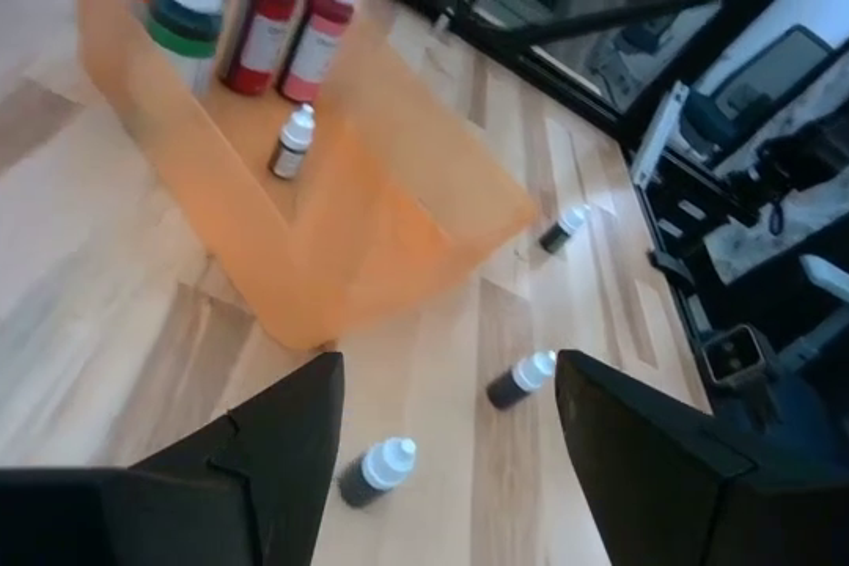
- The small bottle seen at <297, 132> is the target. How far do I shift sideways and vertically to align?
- That's 7.8 centimeters left and 3.9 centimeters up.
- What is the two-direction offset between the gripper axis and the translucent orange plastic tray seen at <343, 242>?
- Go 5.2 centimeters left and 2.9 centimeters down.
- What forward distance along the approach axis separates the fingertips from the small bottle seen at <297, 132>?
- Close to 22.6 centimeters.
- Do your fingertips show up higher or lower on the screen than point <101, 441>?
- The fingertips are higher in the picture.
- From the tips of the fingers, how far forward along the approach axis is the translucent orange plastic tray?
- Around 22.1 centimeters to go.
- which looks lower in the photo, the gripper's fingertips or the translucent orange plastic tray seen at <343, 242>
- In the photo, the gripper's fingertips appear lower than the translucent orange plastic tray seen at <343, 242>.
